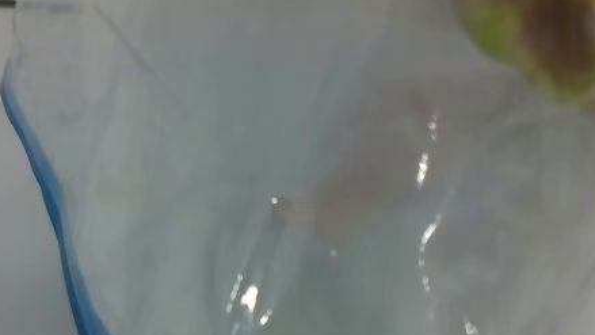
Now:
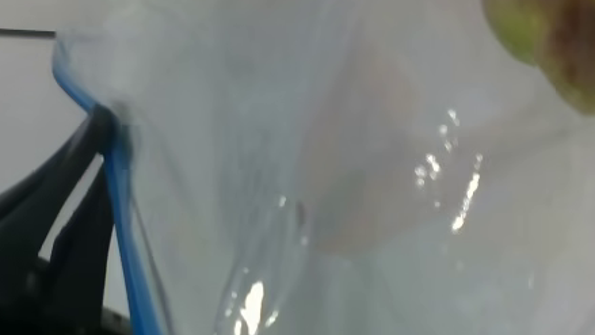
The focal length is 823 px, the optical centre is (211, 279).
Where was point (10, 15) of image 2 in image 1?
out of view
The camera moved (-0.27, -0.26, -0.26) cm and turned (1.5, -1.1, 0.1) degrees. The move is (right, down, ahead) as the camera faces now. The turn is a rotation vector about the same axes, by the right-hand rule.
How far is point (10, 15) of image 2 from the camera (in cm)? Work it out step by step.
Match in image 1: out of view, so can't triangulate
Estimated depth ~ 65.3 cm
